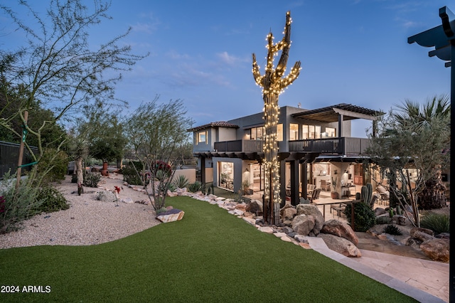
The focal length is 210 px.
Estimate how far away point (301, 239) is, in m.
5.566
